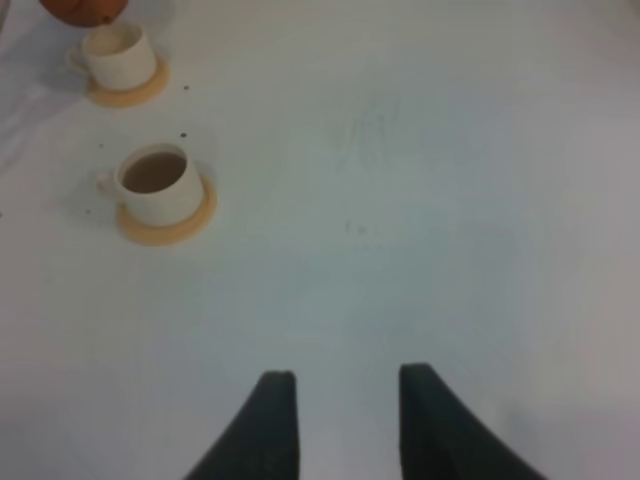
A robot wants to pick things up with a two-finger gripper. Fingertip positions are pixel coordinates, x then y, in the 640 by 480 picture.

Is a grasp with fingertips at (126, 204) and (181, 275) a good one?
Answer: No

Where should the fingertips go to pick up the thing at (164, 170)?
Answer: [[114, 215], [213, 177]]

